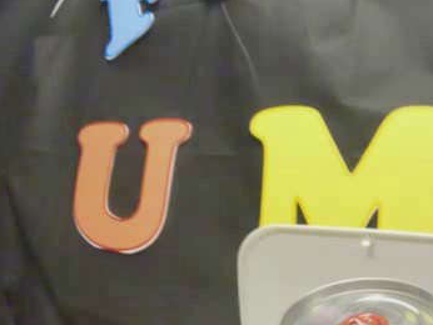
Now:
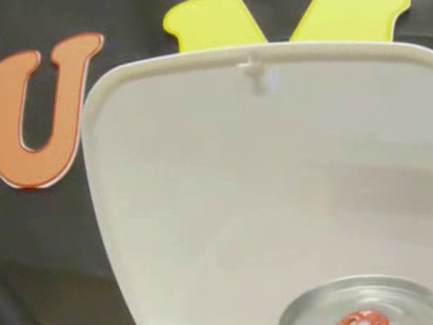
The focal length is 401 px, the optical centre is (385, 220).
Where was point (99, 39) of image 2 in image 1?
[187, 127]
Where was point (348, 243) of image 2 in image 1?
out of view
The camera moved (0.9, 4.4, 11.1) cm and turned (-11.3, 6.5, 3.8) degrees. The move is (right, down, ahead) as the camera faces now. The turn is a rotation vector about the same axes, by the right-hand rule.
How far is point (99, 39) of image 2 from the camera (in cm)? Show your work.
Match in image 1: (187, 127)
Lens distortion: too large to triangulate
Depth by eye: about 45.6 cm
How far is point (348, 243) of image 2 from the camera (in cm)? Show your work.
Match in image 1: out of view, so can't triangulate
Depth by eye: about 18.1 cm
